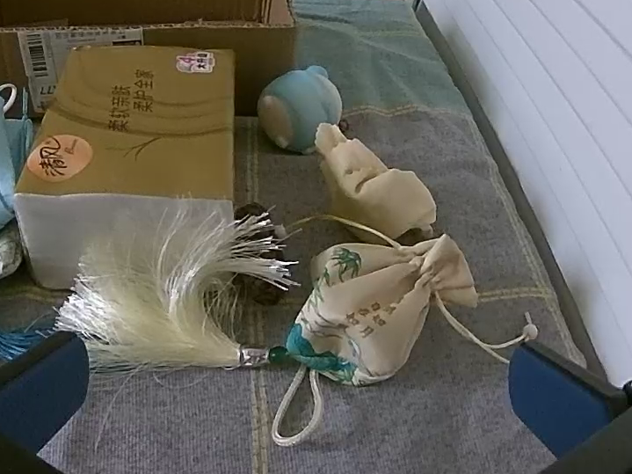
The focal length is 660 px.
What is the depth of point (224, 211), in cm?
27.2
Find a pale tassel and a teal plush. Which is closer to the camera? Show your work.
Pale tassel: pixel (155, 295), depth ≈ 27.5 cm
Teal plush: pixel (296, 101), depth ≈ 36.7 cm
Depths: 27.5 < 36.7
Answer: pale tassel
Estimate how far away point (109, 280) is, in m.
0.28
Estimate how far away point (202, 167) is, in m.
0.28
